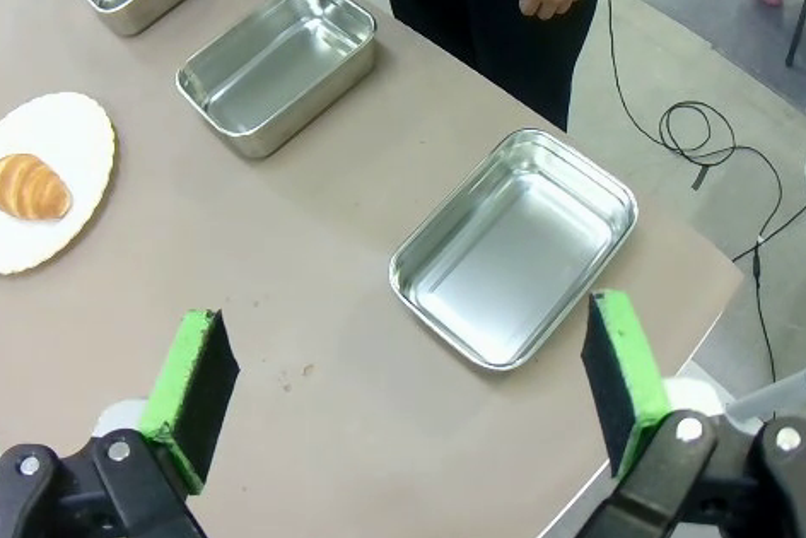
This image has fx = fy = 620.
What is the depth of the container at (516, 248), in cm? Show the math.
Real span ≈ 18.6 cm
Edges: (438, 336), (586, 157)
Span in pixels = √((586 − 438)² + (336 − 157)²) = 232 px
Distance = focal length × real span / span in pixels = 620 × 18.6 / 232 = 49.7 cm
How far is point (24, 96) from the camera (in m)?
0.671
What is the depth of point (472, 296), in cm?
49.1
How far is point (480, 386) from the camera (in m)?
0.453
